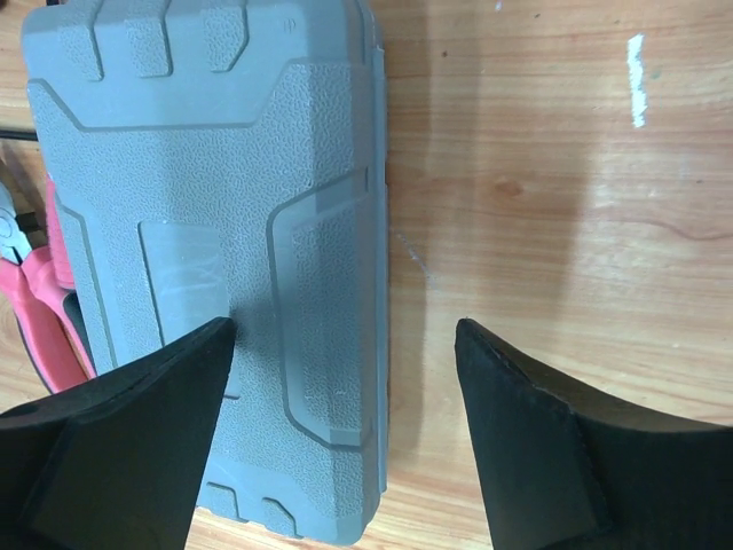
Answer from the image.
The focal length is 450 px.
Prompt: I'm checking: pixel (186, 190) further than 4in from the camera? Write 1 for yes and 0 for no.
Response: 1

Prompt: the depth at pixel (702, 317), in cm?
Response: 14.8

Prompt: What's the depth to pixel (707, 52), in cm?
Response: 12.6

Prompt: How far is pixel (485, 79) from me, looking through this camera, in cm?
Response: 14.6

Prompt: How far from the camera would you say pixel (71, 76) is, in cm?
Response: 13.8

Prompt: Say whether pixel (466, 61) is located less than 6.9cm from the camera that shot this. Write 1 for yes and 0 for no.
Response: 0

